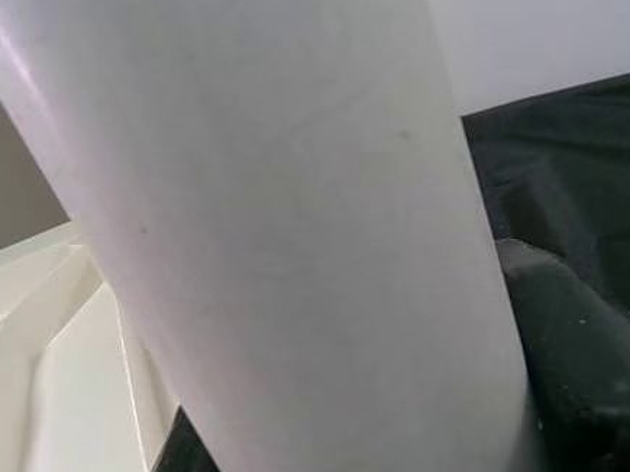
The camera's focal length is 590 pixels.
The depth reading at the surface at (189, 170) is 6.2 centimetres.
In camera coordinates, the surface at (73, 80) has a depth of 6.3 centimetres.
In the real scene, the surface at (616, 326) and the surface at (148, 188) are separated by 5.2 centimetres, point to point.
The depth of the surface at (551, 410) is 5.5 centimetres.
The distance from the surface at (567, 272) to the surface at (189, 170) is 4.7 centimetres.
